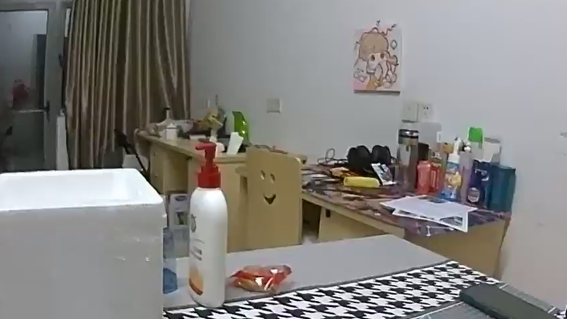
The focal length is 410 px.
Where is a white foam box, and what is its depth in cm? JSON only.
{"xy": [70, 262], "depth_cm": 33.0}
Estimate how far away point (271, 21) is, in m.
2.438
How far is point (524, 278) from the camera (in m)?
1.075
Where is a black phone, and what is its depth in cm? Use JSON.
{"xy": [512, 312], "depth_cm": 44.8}
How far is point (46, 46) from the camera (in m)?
3.456
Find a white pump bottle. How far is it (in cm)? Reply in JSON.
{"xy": [208, 225], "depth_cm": 47.3}
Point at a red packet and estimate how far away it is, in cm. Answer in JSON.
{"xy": [261, 276], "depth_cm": 54.6}
